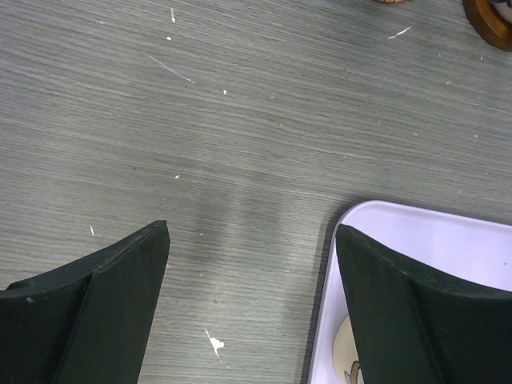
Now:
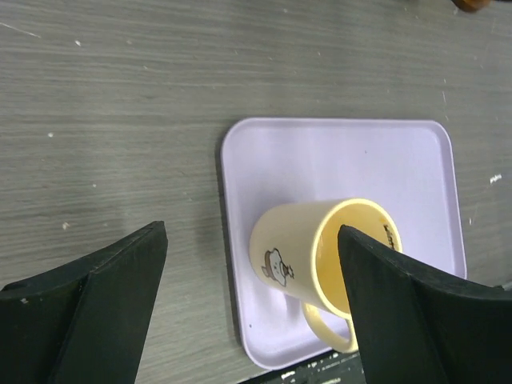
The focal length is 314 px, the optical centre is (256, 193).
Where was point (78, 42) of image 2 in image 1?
[225, 91]
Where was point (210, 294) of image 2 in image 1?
[280, 374]
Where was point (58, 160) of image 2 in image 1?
[176, 202]
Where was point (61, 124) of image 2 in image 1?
[188, 168]
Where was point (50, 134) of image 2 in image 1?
[177, 176]
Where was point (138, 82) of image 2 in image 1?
[269, 138]
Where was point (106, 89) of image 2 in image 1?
[237, 140]
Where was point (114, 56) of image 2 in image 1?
[254, 109]
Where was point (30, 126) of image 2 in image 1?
[162, 164]
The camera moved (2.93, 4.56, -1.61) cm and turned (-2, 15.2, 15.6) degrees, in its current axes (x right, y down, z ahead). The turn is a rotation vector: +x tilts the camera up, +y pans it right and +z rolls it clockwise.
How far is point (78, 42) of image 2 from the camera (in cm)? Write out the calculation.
Same point in image 1: (225, 91)
Lens distortion: small
Without the rotation = (225, 91) rotated by (2, -15.2, -15.6) degrees = (105, 96)
Shift in y = 96 - 42 = 54 px
Pixels from centre = 96 - 193 = -97 px
Depth = (focal length * move down - pixels from centre * move ahead) / shift = (314 * 4.56 - (-97) * (-1.61)) / 54 = (1431.84 - 156.17) / 54 = 1275.67 / 54 = 23.6 cm
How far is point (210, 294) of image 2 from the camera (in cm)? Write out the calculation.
Same point in image 1: (280, 374)
Lens distortion: small
Without the rotation = (280, 374) rotated by (2, -15.2, -15.6) degrees = (243, 357)
Shift in y = 357 - 294 = 63 px
Pixels from centre = 357 - 193 = 164 px
Depth = (focal length * move down - pixels from centre * move ahead) / shift = (314 * 4.56 - 164 * (-1.61)) / 63 = (1431.84 - (-264.04)) / 63 = 1695.88 / 63 = 26.9 cm
